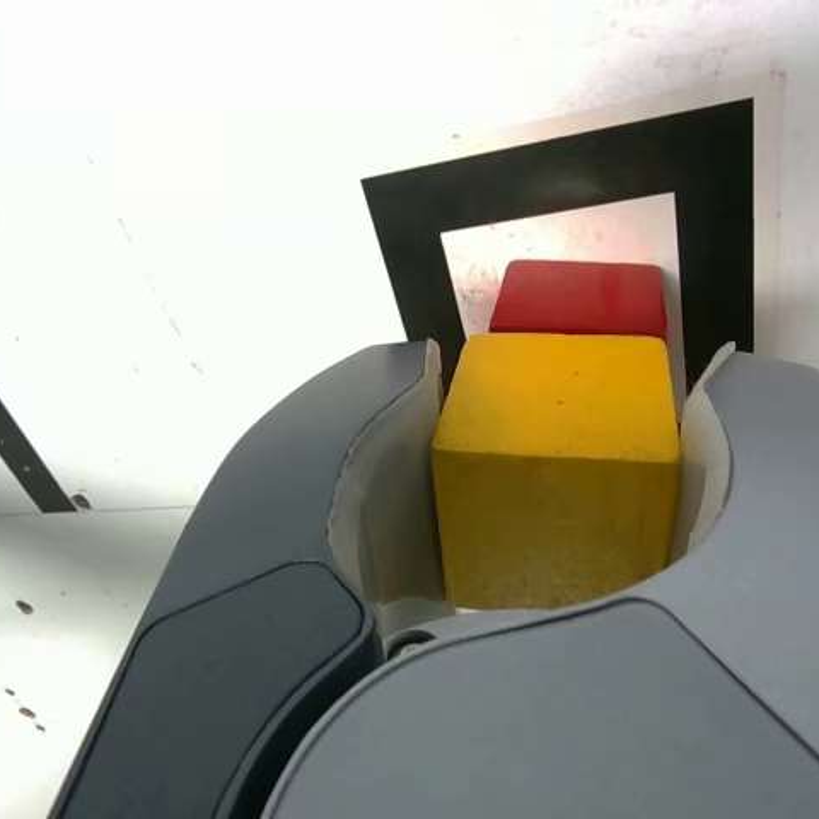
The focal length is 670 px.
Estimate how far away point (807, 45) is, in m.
0.143
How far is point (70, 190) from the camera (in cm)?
20.0
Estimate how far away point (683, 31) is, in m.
0.146
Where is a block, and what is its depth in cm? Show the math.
Position in the image: (546, 297)
Edges: (498, 295), (662, 303)
Apparent size = √((662 - 498)² + (303 - 295)²) = 164 px
Physical size ≈ 3.9 cm
Distance from the camera = focal length × physical size / apparent size = 670 × 3.9 / 164 = 15.9 cm
